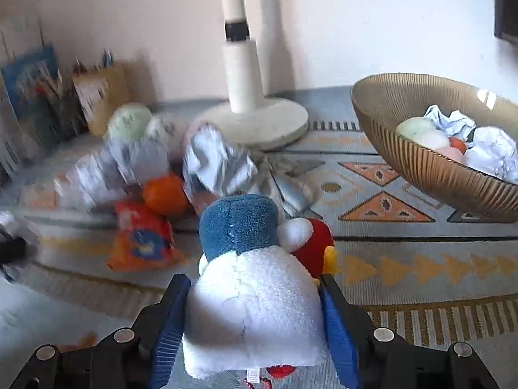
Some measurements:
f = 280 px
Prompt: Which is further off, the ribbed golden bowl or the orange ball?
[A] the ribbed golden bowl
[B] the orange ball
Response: B

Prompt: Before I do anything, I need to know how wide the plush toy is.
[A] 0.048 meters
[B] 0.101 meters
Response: A

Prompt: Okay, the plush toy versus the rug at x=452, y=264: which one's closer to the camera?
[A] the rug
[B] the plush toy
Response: B

